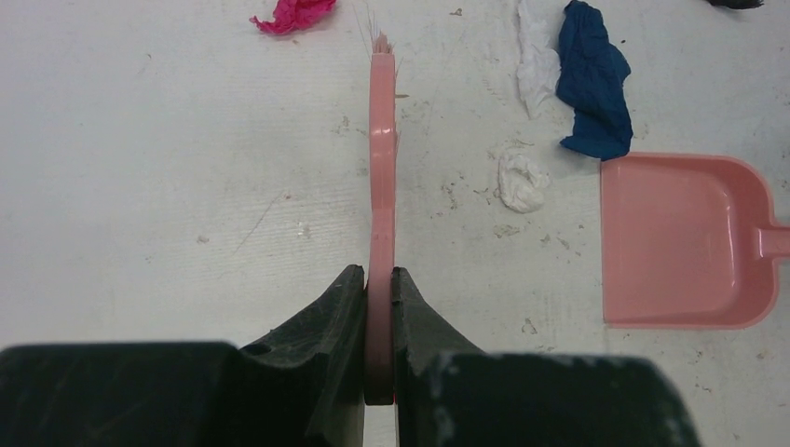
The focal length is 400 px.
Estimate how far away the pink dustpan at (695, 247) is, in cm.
34.2
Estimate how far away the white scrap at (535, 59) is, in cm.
33.5
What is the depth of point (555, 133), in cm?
34.4
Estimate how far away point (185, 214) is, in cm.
30.8
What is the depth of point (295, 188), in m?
0.318
